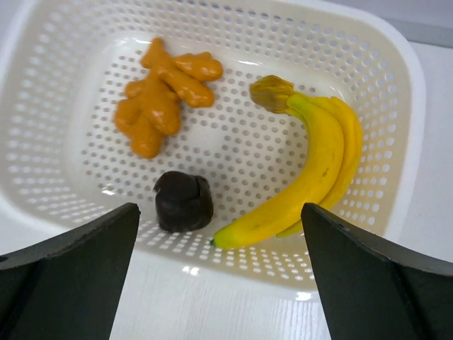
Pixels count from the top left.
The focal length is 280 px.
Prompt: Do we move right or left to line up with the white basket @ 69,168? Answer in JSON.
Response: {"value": "left"}

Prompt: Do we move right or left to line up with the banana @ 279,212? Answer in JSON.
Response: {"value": "right"}

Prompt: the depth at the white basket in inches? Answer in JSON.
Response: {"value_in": 11.9}

